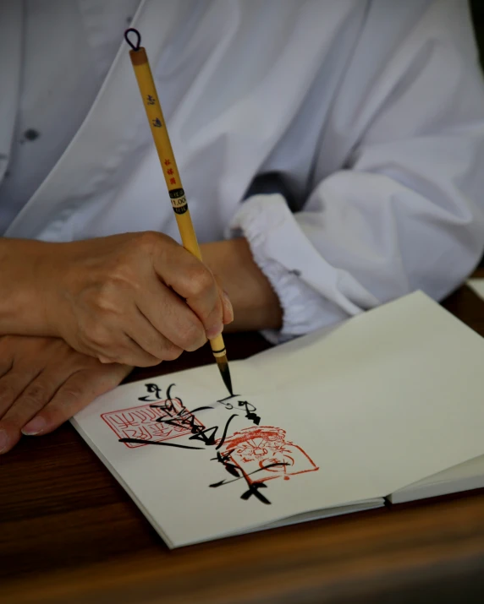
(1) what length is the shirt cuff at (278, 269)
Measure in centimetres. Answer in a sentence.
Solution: I'd say 9 cm.
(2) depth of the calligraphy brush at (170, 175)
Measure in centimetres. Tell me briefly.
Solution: 51 cm from the camera.
